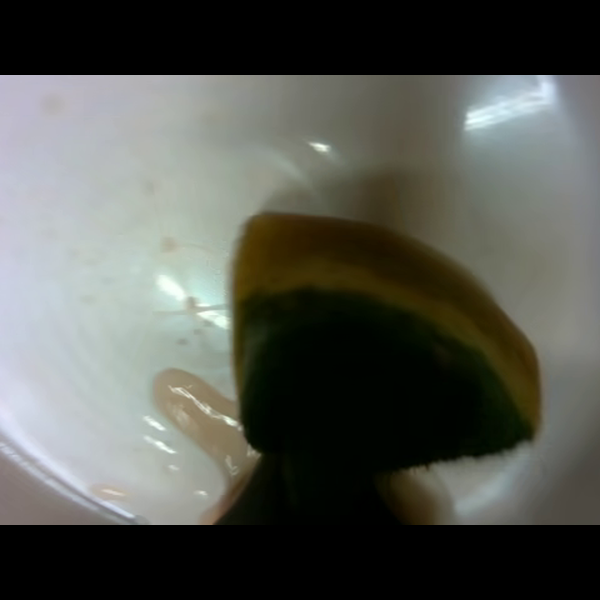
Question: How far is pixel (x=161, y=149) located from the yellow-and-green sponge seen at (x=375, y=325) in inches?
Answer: 2.1 in.

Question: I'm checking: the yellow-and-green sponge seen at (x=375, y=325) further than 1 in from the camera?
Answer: Yes.

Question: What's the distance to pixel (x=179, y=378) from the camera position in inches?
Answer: 4.0 in.

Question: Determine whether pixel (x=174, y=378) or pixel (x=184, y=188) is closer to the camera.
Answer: Pixel (x=184, y=188).

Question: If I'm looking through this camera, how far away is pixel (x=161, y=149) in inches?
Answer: 3.0 in.

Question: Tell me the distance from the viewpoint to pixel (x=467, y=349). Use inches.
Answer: 3.2 in.

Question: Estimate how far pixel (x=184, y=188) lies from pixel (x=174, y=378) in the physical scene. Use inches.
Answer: 1.9 in.

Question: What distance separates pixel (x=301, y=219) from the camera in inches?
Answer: 3.0 in.

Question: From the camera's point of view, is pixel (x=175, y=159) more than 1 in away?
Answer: Yes.

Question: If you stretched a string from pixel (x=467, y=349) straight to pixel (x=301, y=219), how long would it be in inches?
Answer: 1.7 in.

